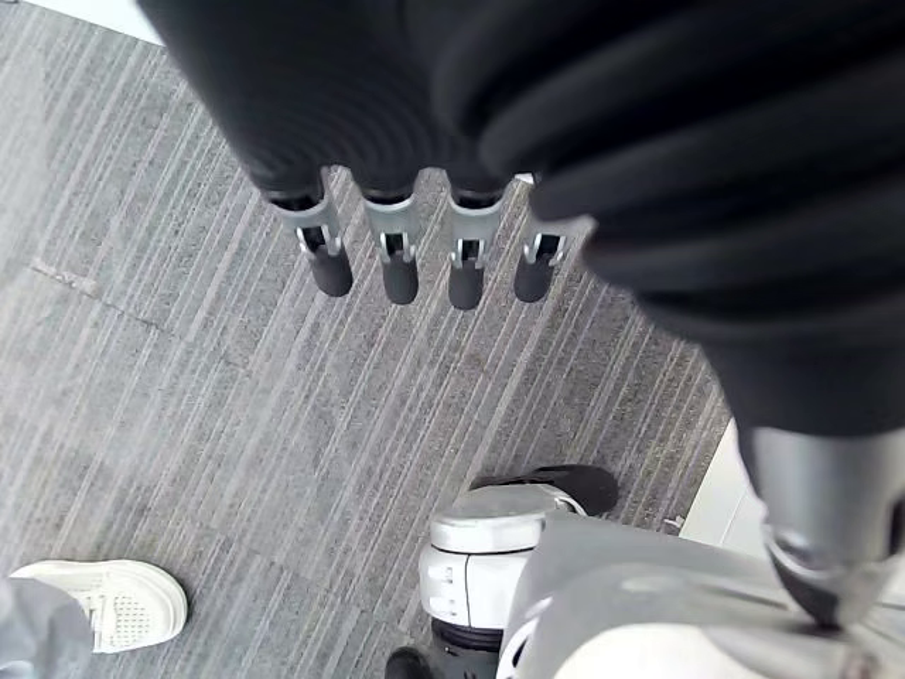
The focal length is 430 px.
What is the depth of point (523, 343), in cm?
57.7
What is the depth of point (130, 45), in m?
0.66
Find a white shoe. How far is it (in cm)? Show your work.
Pixel: (133, 601)
Opposite edges: (98, 562), (98, 652)
Apparent span = 652 − 562 = 90 px
Physical span ≈ 11.7 cm
Distance from the camera = focal length × physical span / apparent span = 430 × 11.7 / 90 = 55.9 cm
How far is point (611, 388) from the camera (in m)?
0.56
